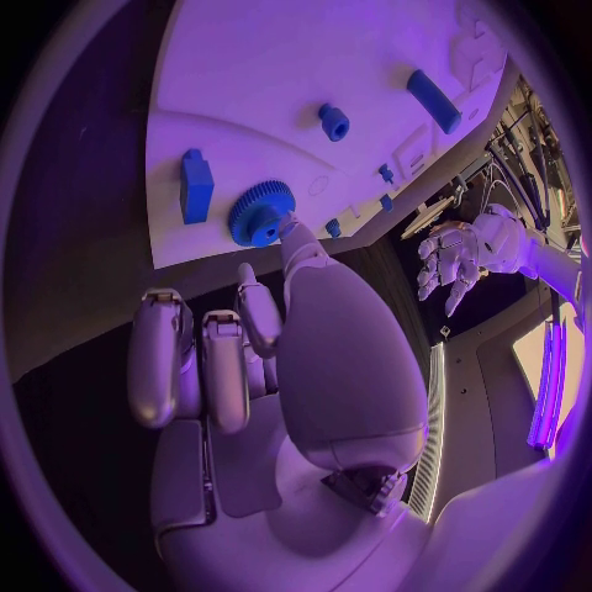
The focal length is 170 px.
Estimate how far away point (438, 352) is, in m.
2.01
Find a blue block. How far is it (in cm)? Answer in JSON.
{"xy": [196, 185], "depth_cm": 5.9}
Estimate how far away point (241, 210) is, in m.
0.11
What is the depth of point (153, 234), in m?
0.09
